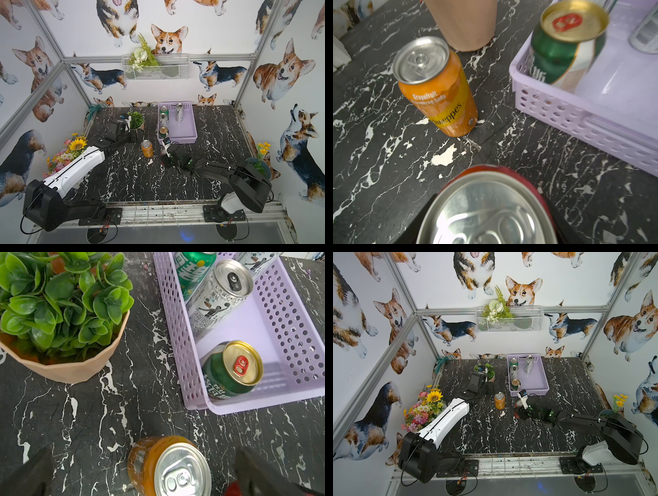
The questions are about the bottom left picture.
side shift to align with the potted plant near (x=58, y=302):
left: 8 cm
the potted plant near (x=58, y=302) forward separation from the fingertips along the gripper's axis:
10 cm
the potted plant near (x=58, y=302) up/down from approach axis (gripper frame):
up: 5 cm
